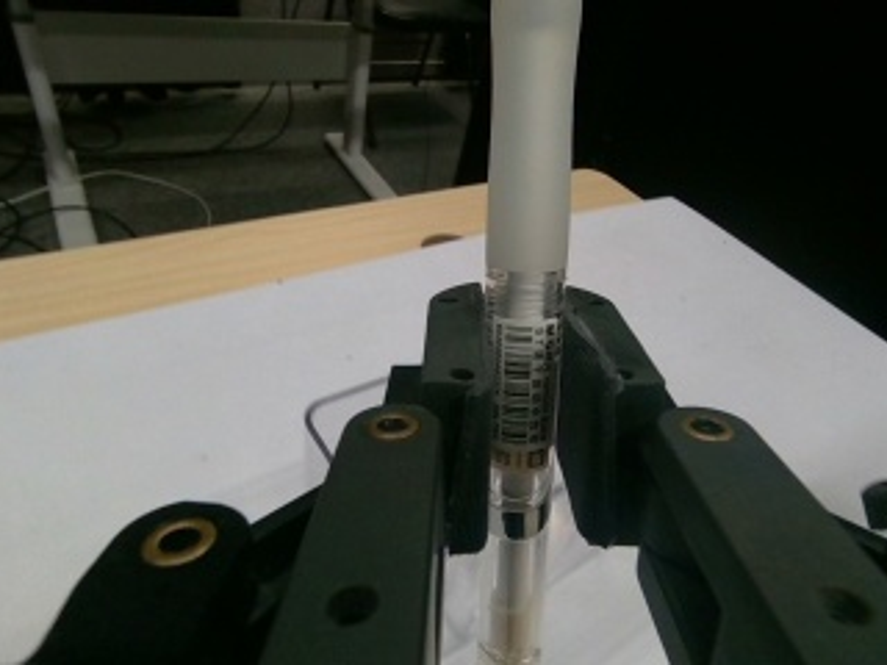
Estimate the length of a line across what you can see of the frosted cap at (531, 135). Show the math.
True span ≈ 1.1 cm
Opposite edges: (491, 134), (569, 136)
Span in pixels = √((569 − 491)² + (136 − 134)²) = 78 px
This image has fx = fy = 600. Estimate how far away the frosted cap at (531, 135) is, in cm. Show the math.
Distance from the camera = focal length × true span / span in pixels = 600 × 1.1 / 78 = 8.5 cm
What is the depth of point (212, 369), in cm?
31.1
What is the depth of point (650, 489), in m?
0.081
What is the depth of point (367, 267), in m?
0.405
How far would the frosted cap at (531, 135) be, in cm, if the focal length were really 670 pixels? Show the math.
Distance from the camera = focal length × true span / span in pixels = 670 × 1.1 / 78 = 9.4 cm
